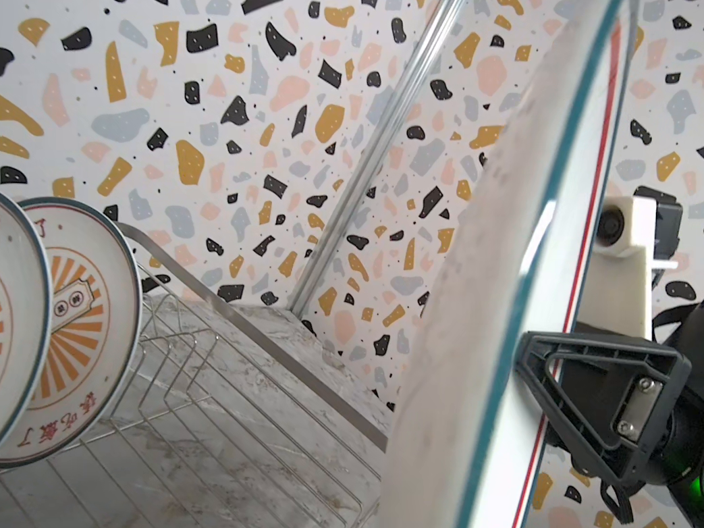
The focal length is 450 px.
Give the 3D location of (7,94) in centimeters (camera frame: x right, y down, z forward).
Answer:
(-33.8, -15.3, 48.4)

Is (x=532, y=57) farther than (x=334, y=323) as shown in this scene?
No

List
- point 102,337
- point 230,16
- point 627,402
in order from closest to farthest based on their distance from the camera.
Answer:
point 627,402 → point 102,337 → point 230,16

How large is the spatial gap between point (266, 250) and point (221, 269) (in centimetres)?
9.4

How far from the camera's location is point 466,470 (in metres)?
0.07

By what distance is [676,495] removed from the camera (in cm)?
26.8

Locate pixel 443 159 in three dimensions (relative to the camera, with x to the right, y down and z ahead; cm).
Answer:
(17.0, -17.3, 84.9)

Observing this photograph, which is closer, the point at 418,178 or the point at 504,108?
the point at 504,108

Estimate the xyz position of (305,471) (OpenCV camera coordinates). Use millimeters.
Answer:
(-52, 220, 492)

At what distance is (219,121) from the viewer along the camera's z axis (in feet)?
2.16

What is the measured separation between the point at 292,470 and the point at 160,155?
414 millimetres

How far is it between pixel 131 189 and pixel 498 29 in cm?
64.7

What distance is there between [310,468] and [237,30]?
51.5cm

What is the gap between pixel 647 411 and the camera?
0.20 metres

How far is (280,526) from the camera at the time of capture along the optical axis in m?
0.40

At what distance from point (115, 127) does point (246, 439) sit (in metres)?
0.38

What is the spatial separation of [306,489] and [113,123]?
0.45 meters

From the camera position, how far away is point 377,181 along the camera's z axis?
0.91m

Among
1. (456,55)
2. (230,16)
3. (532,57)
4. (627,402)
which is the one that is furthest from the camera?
(456,55)

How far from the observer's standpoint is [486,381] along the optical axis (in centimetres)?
7.1

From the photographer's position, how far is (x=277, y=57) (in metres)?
0.68

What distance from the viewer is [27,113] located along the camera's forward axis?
50.1 cm

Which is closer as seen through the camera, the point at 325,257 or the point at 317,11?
the point at 317,11
